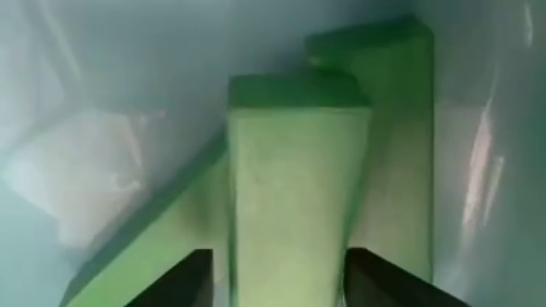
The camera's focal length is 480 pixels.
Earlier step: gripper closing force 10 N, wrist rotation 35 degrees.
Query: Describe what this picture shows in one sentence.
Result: Two dark gripper fingers are on either side of a green block, with more green block-like pieces beneath it on a pale, shiny surface.
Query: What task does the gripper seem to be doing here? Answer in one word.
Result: Grasping
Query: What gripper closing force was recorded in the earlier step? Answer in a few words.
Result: 10 N
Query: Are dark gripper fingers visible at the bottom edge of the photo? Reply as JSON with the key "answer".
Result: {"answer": "yes"}
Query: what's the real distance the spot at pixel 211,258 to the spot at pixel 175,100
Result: 0.043 metres
